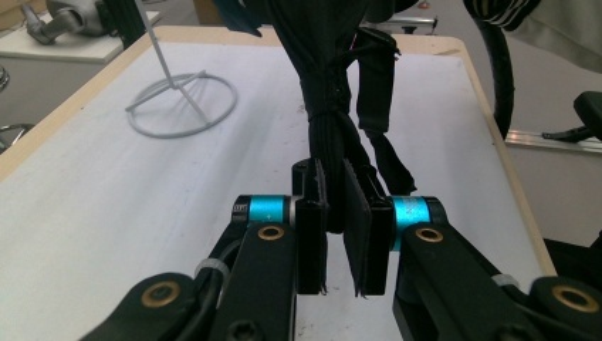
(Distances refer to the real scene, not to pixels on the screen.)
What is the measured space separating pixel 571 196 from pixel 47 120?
146.2cm

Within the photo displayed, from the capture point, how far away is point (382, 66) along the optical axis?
11.1 centimetres

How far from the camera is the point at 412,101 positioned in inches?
15.37

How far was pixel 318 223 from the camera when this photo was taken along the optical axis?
0.255ft

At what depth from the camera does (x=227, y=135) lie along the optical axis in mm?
355

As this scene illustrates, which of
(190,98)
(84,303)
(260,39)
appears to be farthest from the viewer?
(260,39)

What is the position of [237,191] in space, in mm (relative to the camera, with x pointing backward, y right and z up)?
(-299, -61, -20)

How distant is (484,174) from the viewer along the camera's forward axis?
1.002 ft

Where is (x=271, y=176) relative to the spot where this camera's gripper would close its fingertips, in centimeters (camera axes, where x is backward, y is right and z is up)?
(-19.7, -3.9, 0.1)

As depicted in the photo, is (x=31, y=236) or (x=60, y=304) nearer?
(x=60, y=304)

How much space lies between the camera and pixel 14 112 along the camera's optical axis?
1.49 m

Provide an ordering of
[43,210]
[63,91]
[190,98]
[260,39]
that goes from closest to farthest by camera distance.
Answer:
[43,210], [190,98], [260,39], [63,91]

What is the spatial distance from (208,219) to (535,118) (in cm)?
155.2

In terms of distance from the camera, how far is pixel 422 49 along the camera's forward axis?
0.50 m

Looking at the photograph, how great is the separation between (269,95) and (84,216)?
0.803 ft

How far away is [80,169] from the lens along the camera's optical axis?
326 millimetres

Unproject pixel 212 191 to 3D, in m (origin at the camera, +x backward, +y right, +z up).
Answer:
(-0.300, -0.086, -0.020)

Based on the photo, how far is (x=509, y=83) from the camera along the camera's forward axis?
334 millimetres

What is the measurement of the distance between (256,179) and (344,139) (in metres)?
0.23

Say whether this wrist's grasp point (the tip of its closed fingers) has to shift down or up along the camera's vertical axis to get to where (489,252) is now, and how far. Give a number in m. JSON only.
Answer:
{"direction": "down", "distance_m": 0.059}

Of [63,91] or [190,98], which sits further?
[63,91]

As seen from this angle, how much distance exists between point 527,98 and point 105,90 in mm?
1675

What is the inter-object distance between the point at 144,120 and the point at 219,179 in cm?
15.0

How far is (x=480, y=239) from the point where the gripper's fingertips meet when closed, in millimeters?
206

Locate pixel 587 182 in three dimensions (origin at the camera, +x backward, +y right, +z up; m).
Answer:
(-1.114, 1.041, -0.044)

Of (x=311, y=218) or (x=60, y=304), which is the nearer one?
(x=311, y=218)

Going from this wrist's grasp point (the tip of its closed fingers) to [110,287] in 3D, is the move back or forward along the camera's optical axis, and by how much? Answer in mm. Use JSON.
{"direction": "forward", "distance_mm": 125}
